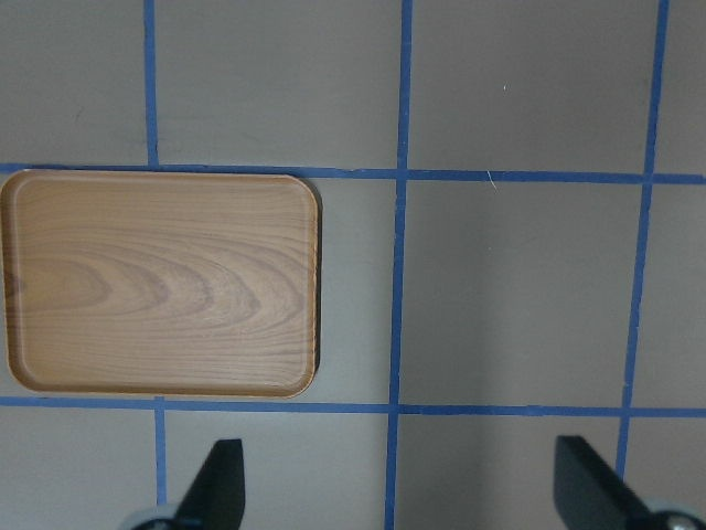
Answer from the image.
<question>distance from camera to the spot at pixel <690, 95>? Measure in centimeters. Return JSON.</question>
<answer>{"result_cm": 49.4}</answer>
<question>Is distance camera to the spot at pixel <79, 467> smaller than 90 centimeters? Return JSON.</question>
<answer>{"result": true}</answer>
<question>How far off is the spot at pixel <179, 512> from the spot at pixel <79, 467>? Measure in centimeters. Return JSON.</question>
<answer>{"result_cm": 52.1}</answer>
